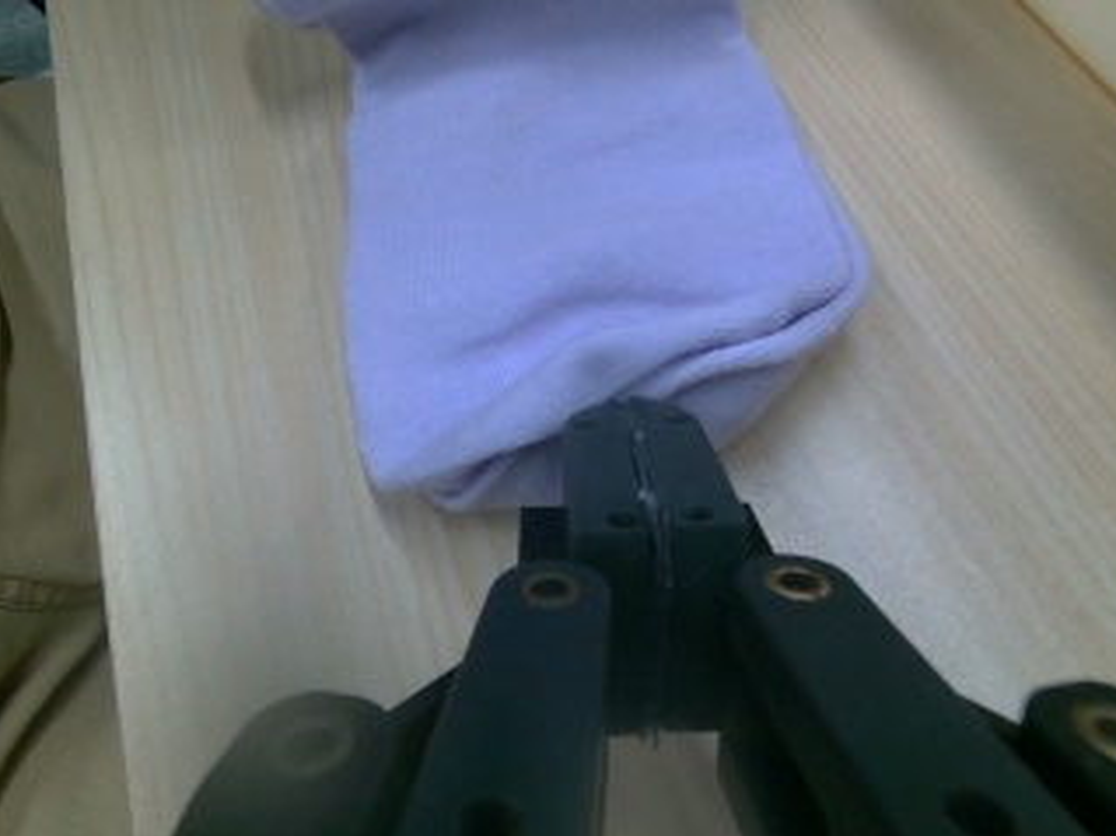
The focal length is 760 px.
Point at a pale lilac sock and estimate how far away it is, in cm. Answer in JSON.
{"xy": [606, 253], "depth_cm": 12.0}
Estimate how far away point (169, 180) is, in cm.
16.2
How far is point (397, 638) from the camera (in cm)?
11.5
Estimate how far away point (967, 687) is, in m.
0.10
